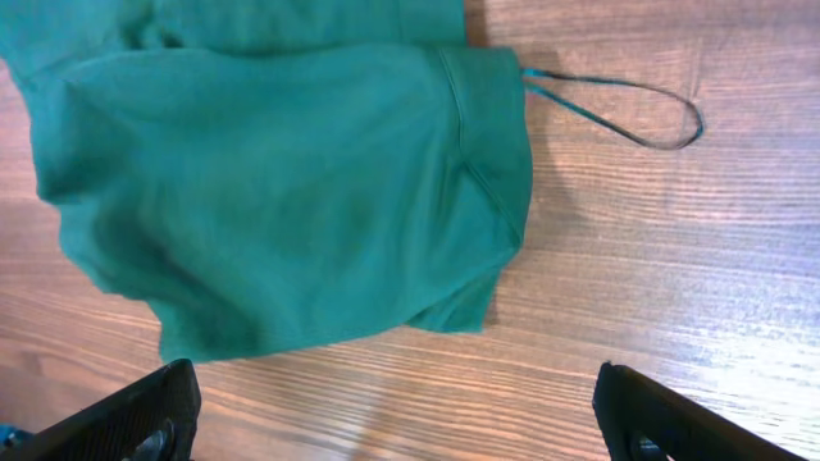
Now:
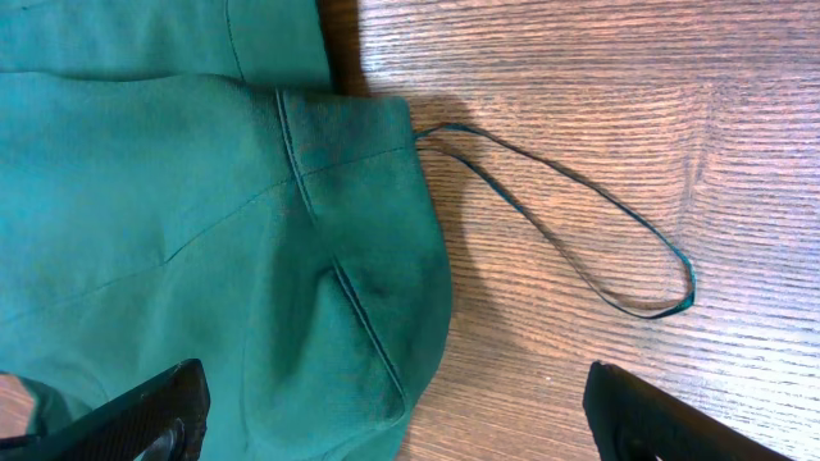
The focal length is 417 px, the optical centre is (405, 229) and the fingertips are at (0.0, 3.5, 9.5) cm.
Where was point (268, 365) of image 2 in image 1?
[429, 227]
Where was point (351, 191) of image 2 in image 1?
[486, 110]
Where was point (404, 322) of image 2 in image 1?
[513, 192]
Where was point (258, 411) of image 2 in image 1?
[421, 261]
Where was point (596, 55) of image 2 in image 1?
[634, 24]
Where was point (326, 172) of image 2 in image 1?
[473, 98]
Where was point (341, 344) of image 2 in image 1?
[478, 208]
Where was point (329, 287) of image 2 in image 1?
[469, 174]
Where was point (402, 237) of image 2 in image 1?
[511, 142]
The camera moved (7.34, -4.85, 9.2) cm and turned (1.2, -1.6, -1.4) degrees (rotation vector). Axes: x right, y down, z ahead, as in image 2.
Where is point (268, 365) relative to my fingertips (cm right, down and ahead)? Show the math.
Match in image 1: (429, 227)
Lens distortion: small
Corrected for the turn = (429, 227) rotated by (-1.2, 1.6, 1.4) degrees = (441, 236)
Shift in x = 441 − 268 = 173 px
Pixels from centre = 441 − 405 = 36 px
Depth = (focal length × move right − pixels from centre × move ahead) ÷ shift = (417 × 7.34 − 36 × 9.2) ÷ 173 = (3060.78 − 331.2) ÷ 173 = 2729.58 ÷ 173 = 15.8 cm
Right of the camera = (x − centre x) × depth ÷ focal length = (268 − 405) × 15.8 ÷ 417 = -5.2 cm
Down from the camera = (y − centre y) × depth ÷ focal length = (365 − 229) × 15.8 ÷ 417 = 5.2 cm
From the fingertips = (right, down, depth) − fingertips = (-5.2, 5.2, 15.8) − (0.0, 3.5, 9.5) = (-5.2, 1.7, 6.3) cm
Between the fingers? no
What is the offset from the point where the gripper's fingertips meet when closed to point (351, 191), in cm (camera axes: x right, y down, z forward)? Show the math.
Match in image 1: (486, 110)
Lens distortion: small
Corrected for the turn = (486, 110) rotated by (-1.2, 1.6, 1.4) degrees = (500, 121)
Shift in x = 500 − 351 = 149 px
Pixels from centre = 500 − 405 = 95 px
Depth = (focal length × move right − pixels from centre × move ahead) ÷ shift = (417 × 7.34 − 95 × 9.2) ÷ 149 = (3060.78 − 874) ÷ 149 = 2186.78 ÷ 149 = 14.7 cm
Right of the camera = (x − centre x) × depth ÷ focal length = (351 − 405) × 14.7 ÷ 417 = -1.9 cm
Down from the camera = (y − centre y) × depth ÷ focal length = (191 − 229) × 14.7 ÷ 417 = -1.3 cm
From the fingertips = (right, down, depth) − fingertips = (-1.9, -1.3, 14.7) − (0.0, 3.5, 9.5) = (-1.9, -4.8, 5.2) cm
Between the fingers? no
